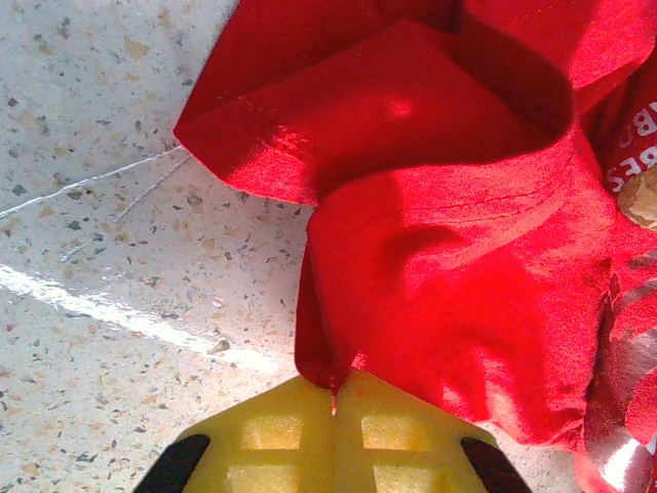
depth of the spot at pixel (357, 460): 5.7 cm
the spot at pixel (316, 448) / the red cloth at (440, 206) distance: 7.5 cm
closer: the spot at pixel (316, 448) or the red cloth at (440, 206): the spot at pixel (316, 448)
